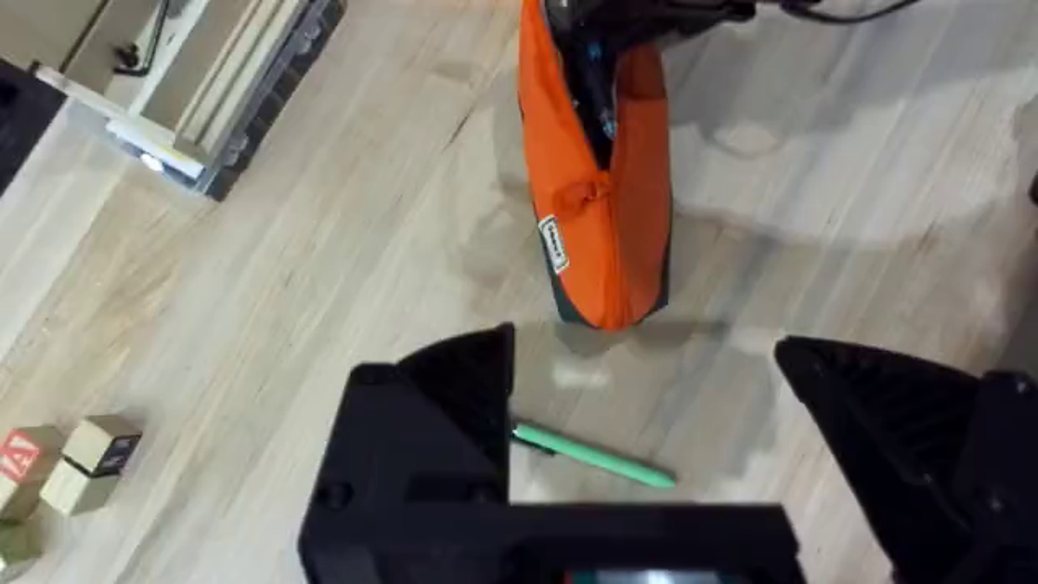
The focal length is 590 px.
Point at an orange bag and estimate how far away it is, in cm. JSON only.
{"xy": [600, 208], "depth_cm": 34.7}
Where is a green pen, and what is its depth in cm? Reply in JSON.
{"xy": [531, 435], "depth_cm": 41.5}
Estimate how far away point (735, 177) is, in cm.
43.5
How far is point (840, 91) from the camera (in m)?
0.437
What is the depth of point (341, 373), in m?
0.442
